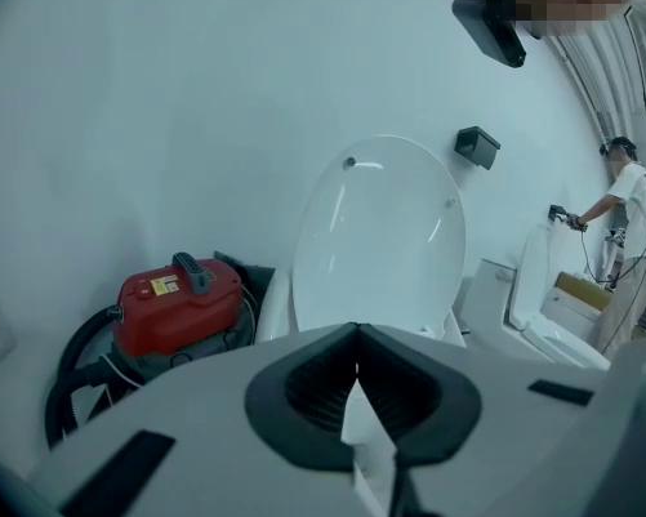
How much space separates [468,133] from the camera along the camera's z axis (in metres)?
0.546

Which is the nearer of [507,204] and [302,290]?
[302,290]

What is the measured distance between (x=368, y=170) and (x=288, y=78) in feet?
1.661

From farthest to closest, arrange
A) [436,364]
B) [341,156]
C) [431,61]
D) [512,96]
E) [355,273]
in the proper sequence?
1. [512,96]
2. [431,61]
3. [355,273]
4. [341,156]
5. [436,364]

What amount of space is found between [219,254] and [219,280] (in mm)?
261

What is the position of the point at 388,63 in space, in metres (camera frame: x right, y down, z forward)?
(0.218, -0.714, 0.480)

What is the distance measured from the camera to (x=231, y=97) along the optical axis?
49.0 cm

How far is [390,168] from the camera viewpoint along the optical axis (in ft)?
1.077

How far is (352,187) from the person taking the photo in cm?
31.7

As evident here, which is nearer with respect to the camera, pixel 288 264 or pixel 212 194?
pixel 288 264

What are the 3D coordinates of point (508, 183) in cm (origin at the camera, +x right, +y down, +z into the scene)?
(98.3, -37.5, 71.0)

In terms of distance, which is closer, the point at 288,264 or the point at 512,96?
the point at 288,264

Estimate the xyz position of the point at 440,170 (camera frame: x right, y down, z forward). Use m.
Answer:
(0.253, -0.189, 0.349)

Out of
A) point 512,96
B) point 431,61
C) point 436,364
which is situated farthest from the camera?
point 512,96

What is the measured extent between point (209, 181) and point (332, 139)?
431 mm

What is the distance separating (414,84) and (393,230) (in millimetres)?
659

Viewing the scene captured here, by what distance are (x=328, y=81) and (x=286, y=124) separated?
209 millimetres

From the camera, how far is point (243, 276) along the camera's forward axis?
590 millimetres

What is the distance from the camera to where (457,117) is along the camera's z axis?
57.2 centimetres

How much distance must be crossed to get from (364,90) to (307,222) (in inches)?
23.24

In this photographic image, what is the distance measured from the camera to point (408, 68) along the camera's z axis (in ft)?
1.605

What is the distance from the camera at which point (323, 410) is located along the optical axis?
0.263ft

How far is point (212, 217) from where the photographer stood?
62.4 cm
